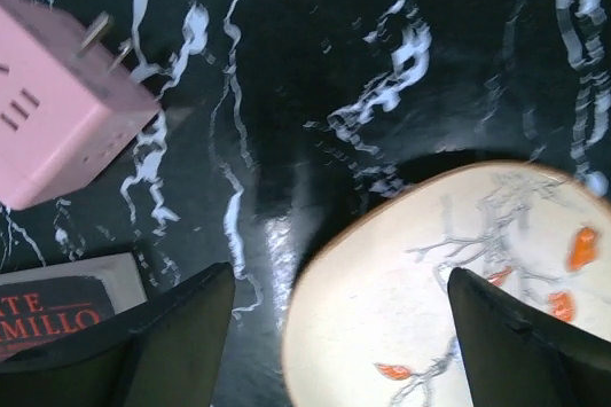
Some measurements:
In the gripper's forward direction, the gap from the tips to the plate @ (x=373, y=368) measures 19 mm.
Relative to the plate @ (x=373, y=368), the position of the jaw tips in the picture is higher.
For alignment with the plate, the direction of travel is right.
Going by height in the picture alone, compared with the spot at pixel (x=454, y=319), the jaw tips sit higher.
